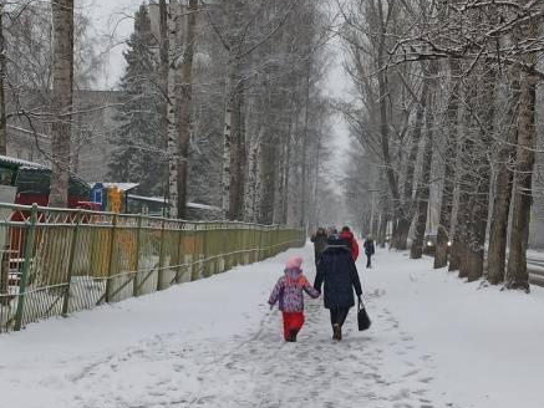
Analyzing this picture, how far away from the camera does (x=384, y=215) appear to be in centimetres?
5548

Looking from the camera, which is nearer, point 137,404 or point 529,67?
point 137,404

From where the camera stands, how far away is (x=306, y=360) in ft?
29.1

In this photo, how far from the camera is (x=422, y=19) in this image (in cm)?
947

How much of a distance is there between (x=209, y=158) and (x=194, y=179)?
2.16 meters

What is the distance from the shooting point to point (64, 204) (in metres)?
13.8

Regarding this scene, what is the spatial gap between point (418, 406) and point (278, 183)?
4813 cm

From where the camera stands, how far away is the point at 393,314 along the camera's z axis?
13.8 meters

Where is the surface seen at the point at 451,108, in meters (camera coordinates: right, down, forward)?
(4.97, -2.64, 20.11)

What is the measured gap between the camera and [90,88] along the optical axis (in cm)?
4570

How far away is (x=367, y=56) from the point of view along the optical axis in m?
39.2

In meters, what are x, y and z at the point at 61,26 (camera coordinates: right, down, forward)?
(-3.75, -3.17, 13.29)

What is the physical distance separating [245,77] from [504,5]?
745 inches

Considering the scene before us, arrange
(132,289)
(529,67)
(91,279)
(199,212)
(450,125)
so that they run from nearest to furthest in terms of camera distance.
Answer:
1. (529,67)
2. (91,279)
3. (132,289)
4. (450,125)
5. (199,212)

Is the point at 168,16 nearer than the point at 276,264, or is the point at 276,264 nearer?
the point at 168,16

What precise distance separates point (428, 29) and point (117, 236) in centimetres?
678

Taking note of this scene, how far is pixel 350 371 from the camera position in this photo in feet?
26.8

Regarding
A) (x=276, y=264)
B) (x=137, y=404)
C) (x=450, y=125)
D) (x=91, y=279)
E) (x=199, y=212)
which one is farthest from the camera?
(x=199, y=212)

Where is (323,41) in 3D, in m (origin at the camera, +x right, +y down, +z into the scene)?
(2.53, -8.02, 36.15)

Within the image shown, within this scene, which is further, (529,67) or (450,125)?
(450,125)

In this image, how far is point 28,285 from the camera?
31.7 feet

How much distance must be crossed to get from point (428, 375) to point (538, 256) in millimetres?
47979

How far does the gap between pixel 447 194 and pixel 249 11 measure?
9.91 m
